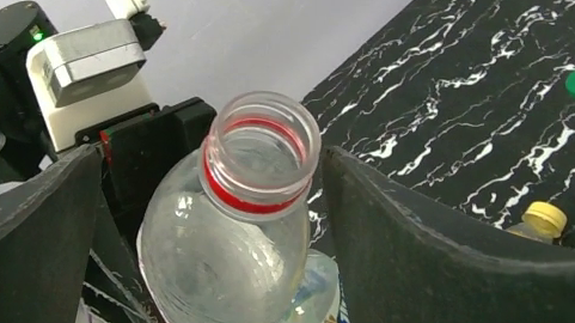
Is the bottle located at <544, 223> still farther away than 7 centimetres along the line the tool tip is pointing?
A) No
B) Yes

B

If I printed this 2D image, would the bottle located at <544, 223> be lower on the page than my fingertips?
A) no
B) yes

B

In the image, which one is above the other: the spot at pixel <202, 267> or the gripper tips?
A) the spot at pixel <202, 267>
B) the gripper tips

B

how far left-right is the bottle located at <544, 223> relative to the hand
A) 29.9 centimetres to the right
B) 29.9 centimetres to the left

A

